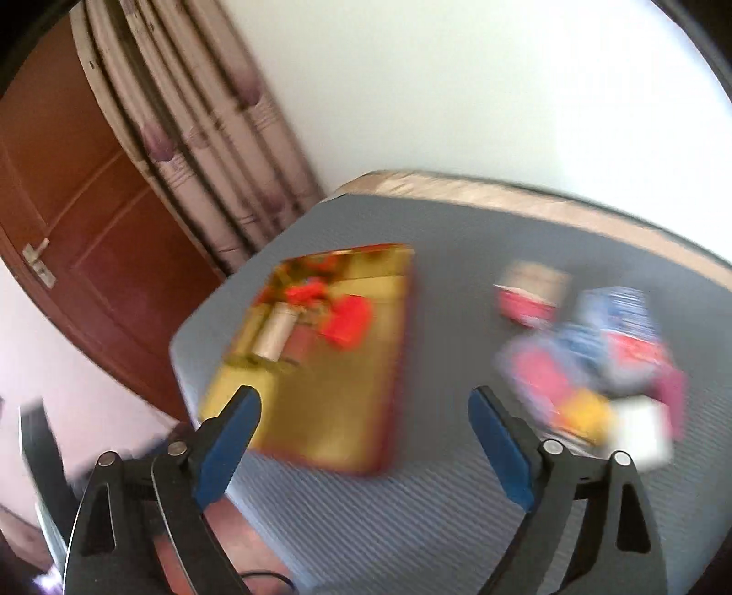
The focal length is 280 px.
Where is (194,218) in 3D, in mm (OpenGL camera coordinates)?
(-476, 263, -658)

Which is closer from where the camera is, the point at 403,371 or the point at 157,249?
the point at 403,371

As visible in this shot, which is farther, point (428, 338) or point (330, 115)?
point (330, 115)

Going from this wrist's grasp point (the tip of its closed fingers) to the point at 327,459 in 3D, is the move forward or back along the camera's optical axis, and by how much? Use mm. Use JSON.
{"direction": "forward", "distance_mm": 95}

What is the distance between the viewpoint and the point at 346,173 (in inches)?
29.67

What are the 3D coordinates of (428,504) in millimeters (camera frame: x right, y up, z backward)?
(50, -146, -172)

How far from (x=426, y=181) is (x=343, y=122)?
30.6 centimetres

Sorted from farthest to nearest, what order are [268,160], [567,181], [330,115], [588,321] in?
[268,160], [330,115], [567,181], [588,321]

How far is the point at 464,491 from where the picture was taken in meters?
0.169

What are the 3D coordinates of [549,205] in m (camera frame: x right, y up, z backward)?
(0.283, 0.161, -0.335)

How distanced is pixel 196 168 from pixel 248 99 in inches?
9.96

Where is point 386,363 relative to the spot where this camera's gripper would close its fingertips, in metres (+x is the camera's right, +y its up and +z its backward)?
(0.022, -0.014, -0.140)

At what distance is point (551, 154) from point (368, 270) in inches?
15.53

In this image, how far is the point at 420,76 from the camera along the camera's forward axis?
387mm

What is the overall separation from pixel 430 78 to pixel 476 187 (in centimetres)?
23.8

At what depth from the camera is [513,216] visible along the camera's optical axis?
34.3 centimetres

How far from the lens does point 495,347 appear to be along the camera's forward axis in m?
0.238

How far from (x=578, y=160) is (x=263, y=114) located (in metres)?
0.796

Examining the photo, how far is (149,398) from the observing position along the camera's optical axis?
844mm

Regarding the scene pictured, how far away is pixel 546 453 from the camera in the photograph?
6.4 cm

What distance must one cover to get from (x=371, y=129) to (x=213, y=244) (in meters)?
0.541

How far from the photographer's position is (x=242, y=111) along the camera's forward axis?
1.948 ft

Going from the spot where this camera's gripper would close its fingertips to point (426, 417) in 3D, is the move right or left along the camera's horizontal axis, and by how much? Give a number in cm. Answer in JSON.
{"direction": "right", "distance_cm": 5.3}

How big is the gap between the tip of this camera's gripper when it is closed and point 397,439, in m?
0.117

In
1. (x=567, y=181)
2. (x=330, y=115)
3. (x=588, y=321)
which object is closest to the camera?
(x=588, y=321)

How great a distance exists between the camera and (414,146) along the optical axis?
540mm
